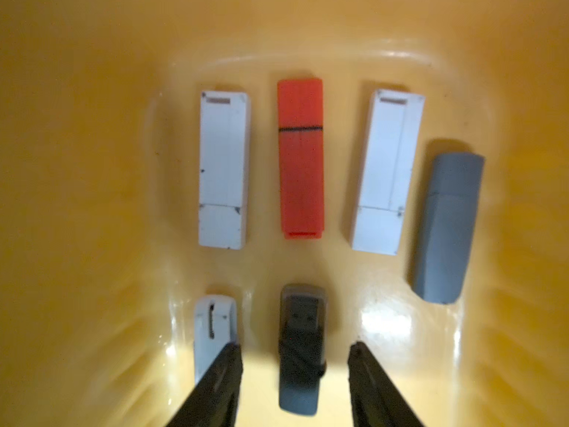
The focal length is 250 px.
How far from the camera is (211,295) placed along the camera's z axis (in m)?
0.109

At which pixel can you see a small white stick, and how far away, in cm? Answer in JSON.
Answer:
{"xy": [212, 324], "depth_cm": 10.6}

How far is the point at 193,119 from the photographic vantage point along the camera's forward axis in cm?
10.2

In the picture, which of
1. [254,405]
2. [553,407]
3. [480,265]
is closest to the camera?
[553,407]

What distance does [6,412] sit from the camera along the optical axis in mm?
68

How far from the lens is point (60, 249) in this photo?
80 millimetres

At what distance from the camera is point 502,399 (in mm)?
86

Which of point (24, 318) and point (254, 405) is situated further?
point (254, 405)

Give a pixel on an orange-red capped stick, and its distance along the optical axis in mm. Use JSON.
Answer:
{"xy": [301, 160], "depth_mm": 93}

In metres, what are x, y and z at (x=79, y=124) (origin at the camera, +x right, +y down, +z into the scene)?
(-0.064, -0.026, 0.082)

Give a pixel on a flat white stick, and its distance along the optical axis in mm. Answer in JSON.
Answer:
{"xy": [224, 171], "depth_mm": 96}

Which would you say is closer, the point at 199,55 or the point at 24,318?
the point at 24,318

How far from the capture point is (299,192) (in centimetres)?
9.5

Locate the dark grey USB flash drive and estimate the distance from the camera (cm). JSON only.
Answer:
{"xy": [301, 347], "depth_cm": 10.0}

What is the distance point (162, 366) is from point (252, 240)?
68 millimetres

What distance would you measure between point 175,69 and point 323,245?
0.086 m

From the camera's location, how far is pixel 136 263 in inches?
4.14

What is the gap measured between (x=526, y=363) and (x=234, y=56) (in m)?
0.143

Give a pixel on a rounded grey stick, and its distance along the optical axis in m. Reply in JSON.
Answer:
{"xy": [447, 229], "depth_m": 0.092}

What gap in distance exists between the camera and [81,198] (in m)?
0.085

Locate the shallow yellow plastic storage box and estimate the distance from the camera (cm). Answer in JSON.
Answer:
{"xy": [70, 182], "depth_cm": 8.1}

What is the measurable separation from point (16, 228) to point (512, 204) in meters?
0.151

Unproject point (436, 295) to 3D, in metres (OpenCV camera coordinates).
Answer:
(0.061, 0.031, 0.095)
